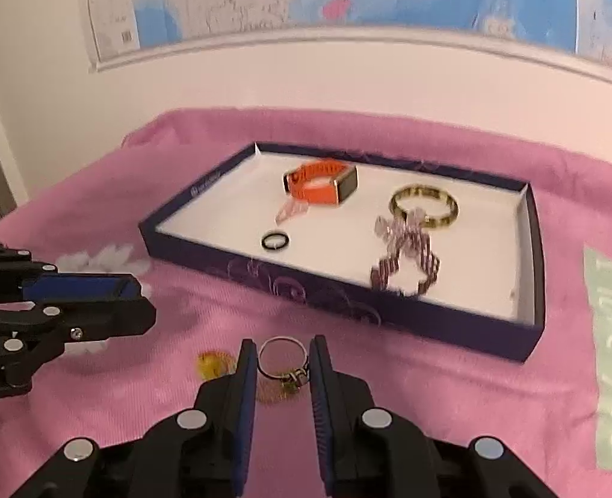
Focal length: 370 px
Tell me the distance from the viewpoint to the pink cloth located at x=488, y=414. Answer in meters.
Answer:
Roughly 0.162 m.
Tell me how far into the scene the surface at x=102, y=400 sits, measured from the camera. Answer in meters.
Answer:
About 0.180 m from the camera.
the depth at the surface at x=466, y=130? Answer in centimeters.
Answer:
Approximately 38.0 cm.
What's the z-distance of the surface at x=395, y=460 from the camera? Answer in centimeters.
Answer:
It's about 6.3 cm away.
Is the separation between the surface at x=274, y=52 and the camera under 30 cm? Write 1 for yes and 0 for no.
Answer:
0
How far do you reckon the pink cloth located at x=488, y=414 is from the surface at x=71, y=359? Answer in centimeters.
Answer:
Approximately 25.8 cm.
